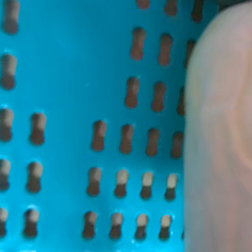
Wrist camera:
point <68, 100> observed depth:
11 cm
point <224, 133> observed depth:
6 cm
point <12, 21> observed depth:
10 cm
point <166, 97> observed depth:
11 cm
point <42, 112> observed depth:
11 cm
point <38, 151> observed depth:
11 cm
